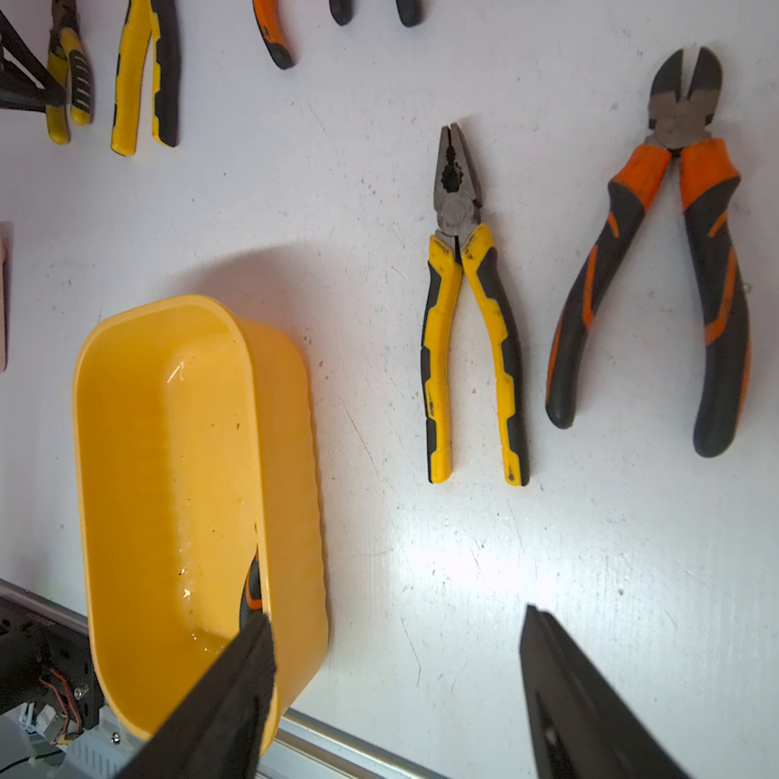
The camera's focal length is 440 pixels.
> The pliers at x=682, y=139: still ahead of the fingertips after they advance 90 mm in the direction they face?
yes
> The shallow yellow tray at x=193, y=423: still ahead of the fingertips after they advance 300 mm in the direction they face?
no
> Exercise: find the lateral displacement from the fingertips to the pliers at x=682, y=139. I need it in mm.
right: 113
> side-to-side offset of the shallow yellow tray from fingertips
I need it in mm.
left: 166
> Please report the up or down distance, in the wrist camera image, between the gripper's pointing line and the pliers at x=682, y=139. I need it in mm.
up: 94
